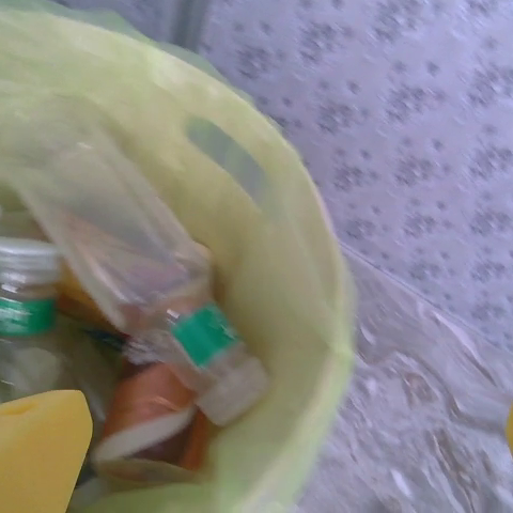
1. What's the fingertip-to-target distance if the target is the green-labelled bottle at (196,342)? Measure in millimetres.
139
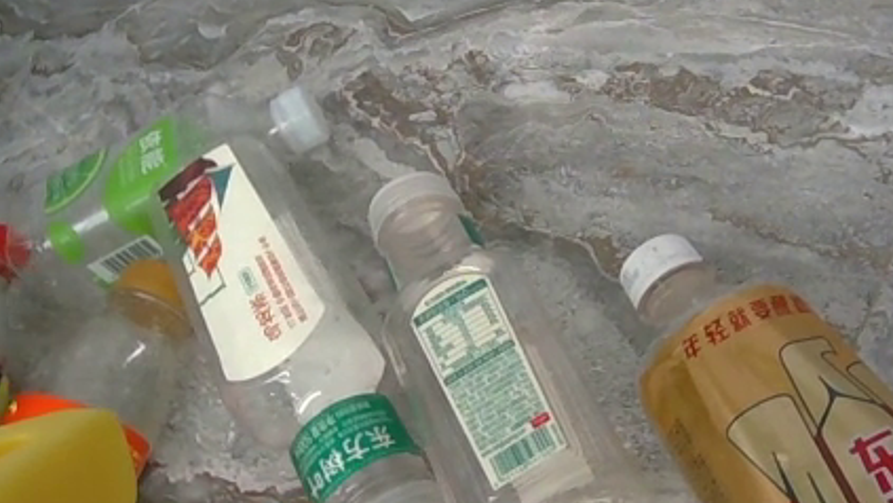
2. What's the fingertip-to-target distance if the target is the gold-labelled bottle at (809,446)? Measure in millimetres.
154
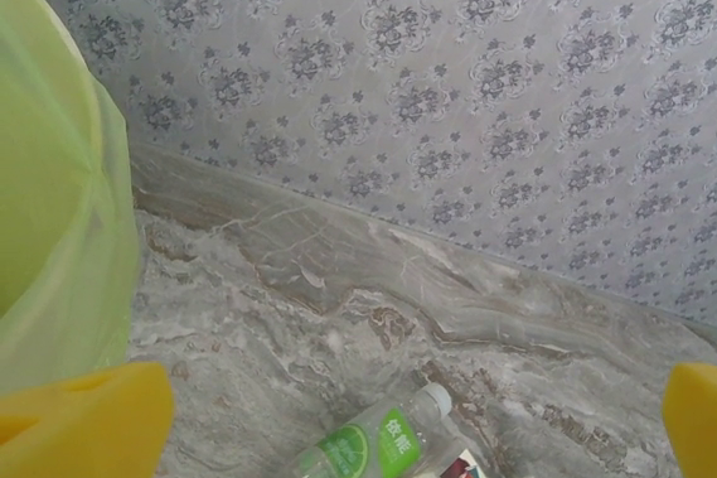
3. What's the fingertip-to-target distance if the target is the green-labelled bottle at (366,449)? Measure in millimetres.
323
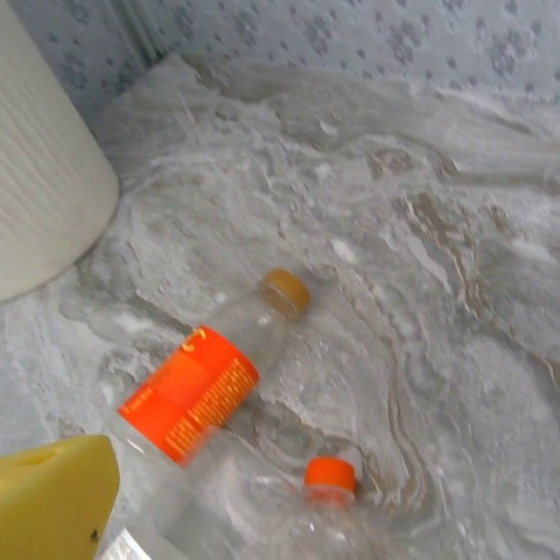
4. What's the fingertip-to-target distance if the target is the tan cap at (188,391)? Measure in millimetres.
213
